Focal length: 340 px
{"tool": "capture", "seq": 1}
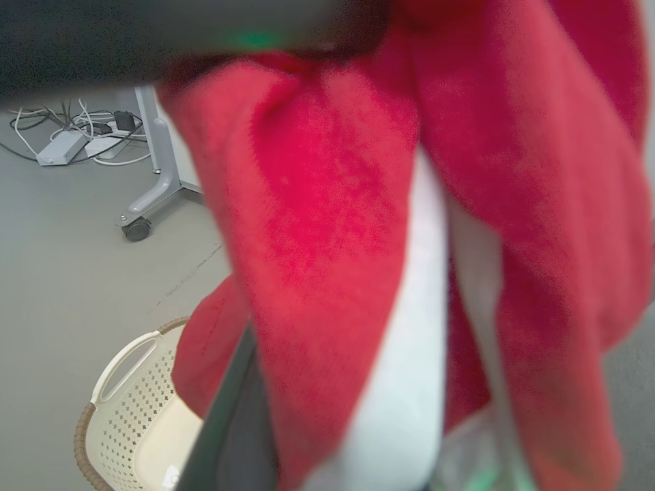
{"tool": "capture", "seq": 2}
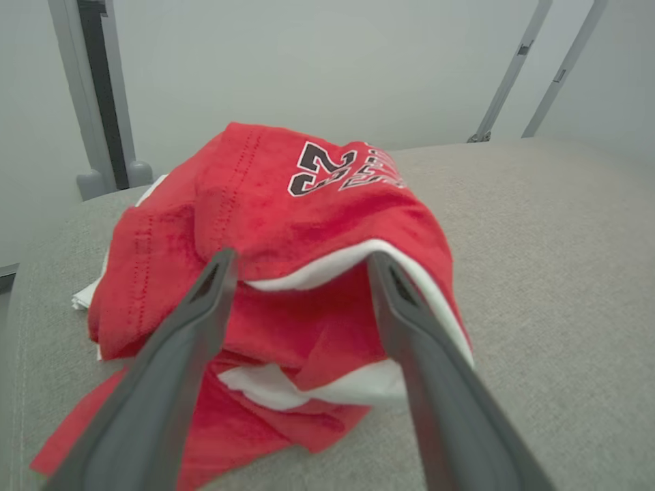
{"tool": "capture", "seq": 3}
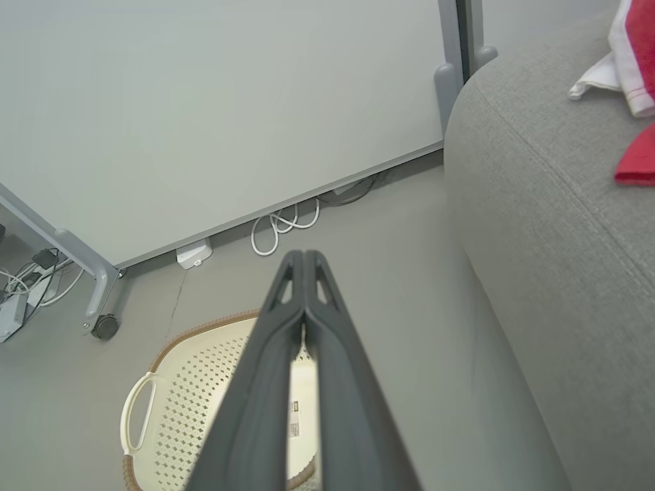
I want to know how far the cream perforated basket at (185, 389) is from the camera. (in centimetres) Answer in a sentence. I'd estimate 54.7 cm.
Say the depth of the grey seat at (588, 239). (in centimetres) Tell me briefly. Close to 22.0 cm.
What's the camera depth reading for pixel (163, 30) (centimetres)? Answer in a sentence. It's about 52.6 cm away.
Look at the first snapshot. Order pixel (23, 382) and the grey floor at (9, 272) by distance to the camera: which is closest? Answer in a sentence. That would be pixel (23, 382).
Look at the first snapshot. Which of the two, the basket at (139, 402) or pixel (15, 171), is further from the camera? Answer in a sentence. Pixel (15, 171) sits farther back.
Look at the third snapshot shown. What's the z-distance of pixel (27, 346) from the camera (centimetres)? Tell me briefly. Roughly 92.3 cm from the viewpoint.
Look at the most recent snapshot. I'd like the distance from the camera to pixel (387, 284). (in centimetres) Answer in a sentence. Pixel (387, 284) sits about 65.1 cm away.
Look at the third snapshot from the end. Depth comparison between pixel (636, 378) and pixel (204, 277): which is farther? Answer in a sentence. My answer is pixel (204, 277).
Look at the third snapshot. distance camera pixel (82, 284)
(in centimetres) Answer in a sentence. Its depth is about 104.5 cm.
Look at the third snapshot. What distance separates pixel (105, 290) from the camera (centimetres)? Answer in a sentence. Pixel (105, 290) sits about 84.3 cm away.
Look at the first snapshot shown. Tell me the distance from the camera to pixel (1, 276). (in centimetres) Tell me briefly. Roughly 66.9 cm.
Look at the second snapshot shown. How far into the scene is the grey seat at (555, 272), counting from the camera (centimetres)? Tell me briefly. 31.8 cm.
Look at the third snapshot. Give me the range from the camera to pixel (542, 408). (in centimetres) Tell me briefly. 31.5 cm.
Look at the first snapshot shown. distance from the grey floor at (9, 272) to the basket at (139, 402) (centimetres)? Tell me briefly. Just about 51.8 cm.
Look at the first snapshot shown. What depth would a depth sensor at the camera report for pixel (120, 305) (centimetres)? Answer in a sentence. Its depth is about 65.6 cm.
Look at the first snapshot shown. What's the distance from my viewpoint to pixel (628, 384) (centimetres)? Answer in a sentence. It's roughly 32.7 cm from the lens.
